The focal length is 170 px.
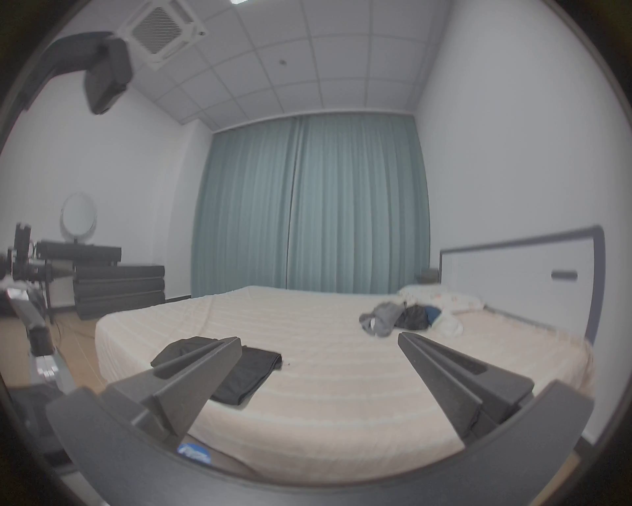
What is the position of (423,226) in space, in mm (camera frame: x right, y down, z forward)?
(1271, -315, 1788)

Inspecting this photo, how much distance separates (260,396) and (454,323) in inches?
30.67

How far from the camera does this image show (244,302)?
1.087 m

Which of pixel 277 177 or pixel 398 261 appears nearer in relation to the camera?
pixel 398 261

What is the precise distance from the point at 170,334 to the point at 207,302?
486 millimetres

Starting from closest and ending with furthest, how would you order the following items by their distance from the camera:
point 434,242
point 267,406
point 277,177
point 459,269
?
point 267,406 → point 459,269 → point 434,242 → point 277,177

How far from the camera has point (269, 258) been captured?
81.22 inches

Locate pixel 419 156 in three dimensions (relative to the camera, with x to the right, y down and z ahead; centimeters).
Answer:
(135.7, -126.0, 182.5)

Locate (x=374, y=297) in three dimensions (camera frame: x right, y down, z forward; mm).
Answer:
(524, 393, 1448)

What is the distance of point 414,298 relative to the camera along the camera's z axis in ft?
3.895

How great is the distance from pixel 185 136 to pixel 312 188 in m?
2.364

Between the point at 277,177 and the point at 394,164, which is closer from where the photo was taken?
the point at 394,164

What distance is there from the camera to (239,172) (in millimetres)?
2244

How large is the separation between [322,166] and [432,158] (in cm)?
134.7

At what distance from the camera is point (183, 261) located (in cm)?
215.5

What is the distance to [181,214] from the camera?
6.856ft

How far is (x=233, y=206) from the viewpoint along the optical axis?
7.262 feet

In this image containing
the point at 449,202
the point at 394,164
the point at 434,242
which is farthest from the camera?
the point at 394,164

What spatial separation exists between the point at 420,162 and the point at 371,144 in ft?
2.227

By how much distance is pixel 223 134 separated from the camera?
2.392 metres

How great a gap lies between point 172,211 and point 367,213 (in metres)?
2.610

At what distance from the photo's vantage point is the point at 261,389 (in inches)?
12.71
